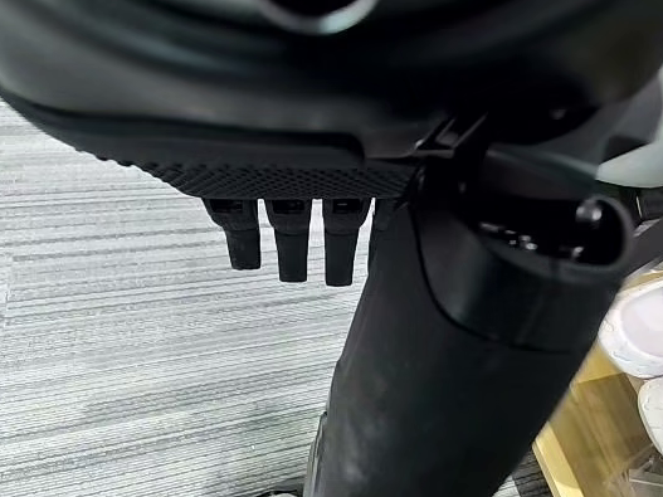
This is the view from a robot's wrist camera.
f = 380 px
Which object lies further away from the lens, the spot at pixel (640, 238) or the spot at pixel (184, 496)?
Answer:
The spot at pixel (184, 496)
Please compute the straight-line distance between the spot at pixel (586, 68) and the spot at pixel (590, 417).
Answer:
About 0.61 meters
I need the actual distance from the spot at pixel (369, 186) to the spot at pixel (352, 157), not the on-screen one.
Answer:
About 0.01 meters
